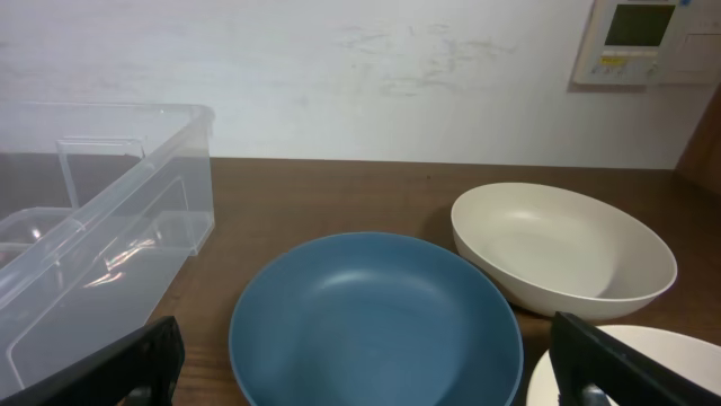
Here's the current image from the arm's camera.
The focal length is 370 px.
Sorting detections by x descending, would the container at (106,201) come before or after an object sitting exactly at the image centre?
Answer: After.
Would the test x < width / 2 evaluate to true for the container at (106,201)?
Answer: Yes.
